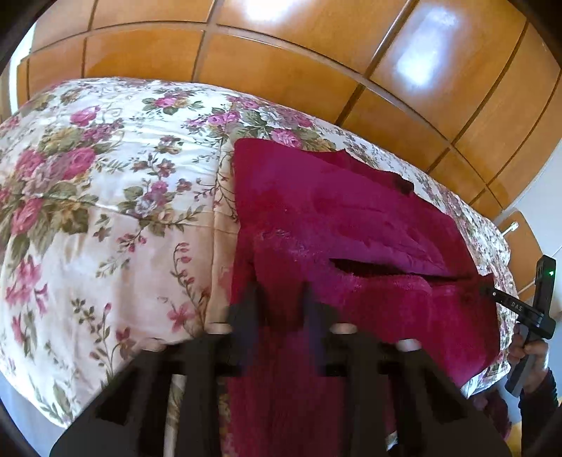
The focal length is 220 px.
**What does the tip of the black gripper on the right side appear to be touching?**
The edge of the dark red fabric

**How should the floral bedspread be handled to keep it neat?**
Smooth it gently without snagging it

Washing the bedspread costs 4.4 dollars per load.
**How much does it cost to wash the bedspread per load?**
4.4 dollars

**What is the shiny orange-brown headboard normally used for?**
Leaning back against in bed

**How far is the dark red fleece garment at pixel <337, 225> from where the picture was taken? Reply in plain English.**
About 0.189 m from the camera.

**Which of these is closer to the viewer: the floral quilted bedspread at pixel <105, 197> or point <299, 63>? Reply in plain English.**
The floral quilted bedspread at pixel <105, 197> is closer to the camera.

